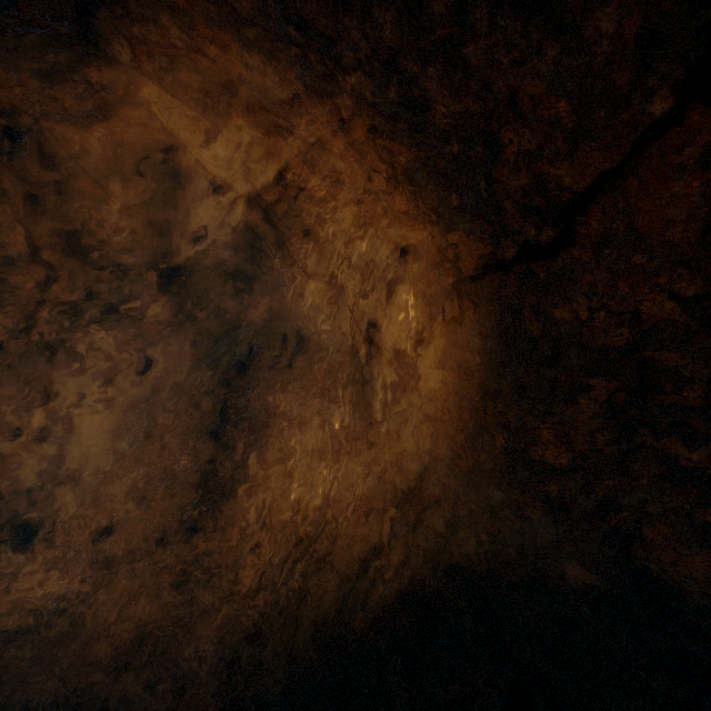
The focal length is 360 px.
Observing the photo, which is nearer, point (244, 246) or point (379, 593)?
point (379, 593)

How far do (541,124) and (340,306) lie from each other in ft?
11.0

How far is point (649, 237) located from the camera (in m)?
1.45

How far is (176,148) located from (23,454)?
4.33 metres

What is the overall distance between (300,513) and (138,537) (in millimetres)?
1677

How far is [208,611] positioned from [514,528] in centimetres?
240

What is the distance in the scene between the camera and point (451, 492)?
266 centimetres

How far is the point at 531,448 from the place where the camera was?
215cm

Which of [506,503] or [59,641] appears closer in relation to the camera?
[506,503]

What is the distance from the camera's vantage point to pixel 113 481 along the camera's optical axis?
429 centimetres

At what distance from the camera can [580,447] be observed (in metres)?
2.06

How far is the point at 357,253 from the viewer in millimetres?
3658

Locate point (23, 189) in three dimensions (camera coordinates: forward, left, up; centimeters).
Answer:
(385, 359, 180)

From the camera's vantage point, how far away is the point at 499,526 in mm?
2352

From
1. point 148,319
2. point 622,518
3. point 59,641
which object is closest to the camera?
point 622,518

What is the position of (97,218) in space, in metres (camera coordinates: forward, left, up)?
(4.45, 3.24, 1.72)

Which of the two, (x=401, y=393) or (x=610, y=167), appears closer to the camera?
(x=610, y=167)

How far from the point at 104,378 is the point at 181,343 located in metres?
1.14

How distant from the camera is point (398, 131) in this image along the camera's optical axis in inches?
91.3

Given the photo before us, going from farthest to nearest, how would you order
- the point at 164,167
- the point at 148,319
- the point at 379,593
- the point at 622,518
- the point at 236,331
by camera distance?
1. the point at 236,331
2. the point at 148,319
3. the point at 164,167
4. the point at 379,593
5. the point at 622,518

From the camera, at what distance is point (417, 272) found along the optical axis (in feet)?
10.3

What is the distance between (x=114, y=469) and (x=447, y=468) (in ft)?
13.6

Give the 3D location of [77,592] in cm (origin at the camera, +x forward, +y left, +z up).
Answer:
(324, 253, -216)
